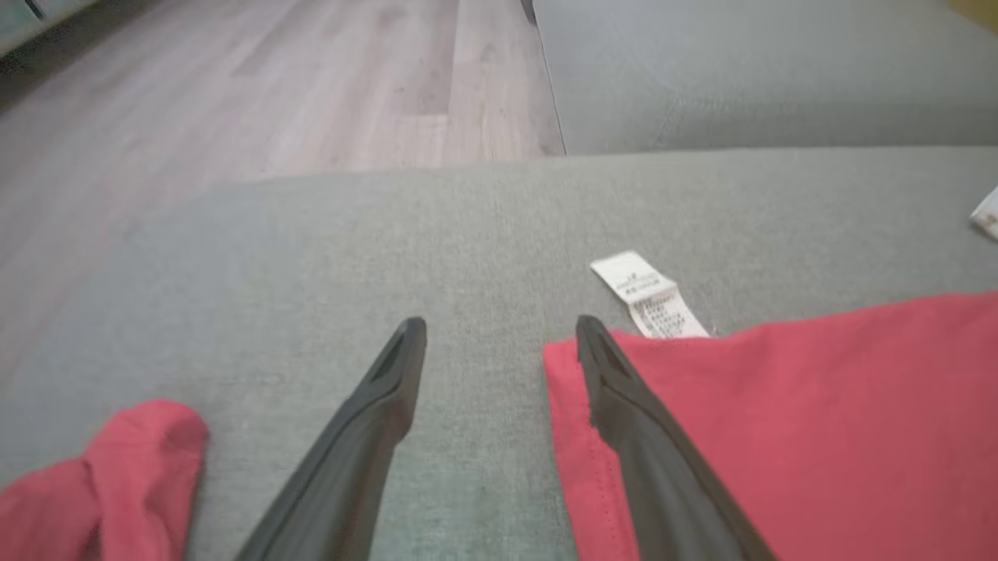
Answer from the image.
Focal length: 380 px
Give an estimate of the overall length of the white care label at pixel <645, 289>. Give it in centimetres. No need to be exact.
=> 5
What's the distance to the white care label at pixel <645, 289> from the camera position in centimetres? No need to be exact.
=> 19
For this image, determine the depth of the garment at pixel <833, 407>. Give it in centimetres. No need to be exact.
=> 15
